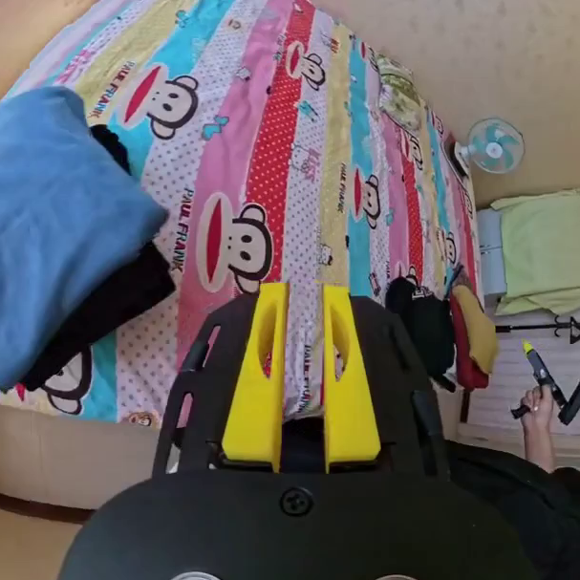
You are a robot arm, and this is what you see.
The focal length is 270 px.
I need to know which is nearer the camera, the spot at pixel [226, 127] or the spot at pixel [355, 219].
Answer:
spot at pixel [226, 127]
The spot at pixel [544, 224] and the spot at pixel [471, 152]: distance, in centimetres? Leave out the unit.
Answer:
116
Compare the depth of the spot at pixel [471, 152] and the spot at pixel [506, 236]. Which is farther?
Answer:
spot at pixel [506, 236]
What distance is the spot at pixel [523, 282] from the camera at, in centimetres? Leave out the unit.
Answer:
178
Judging from the image, how far is the spot at pixel [537, 327] from the spot at pixel [523, 282], in centimetres? Leave out the unit.
Answer:
54
What depth does the camera see the spot at pixel [537, 327] at, in centimetres? Leave out the unit.
Answer:
186
What's the depth of the spot at pixel [544, 224] in this frame, in centimetres? Leave out the unit.
Answer:
167
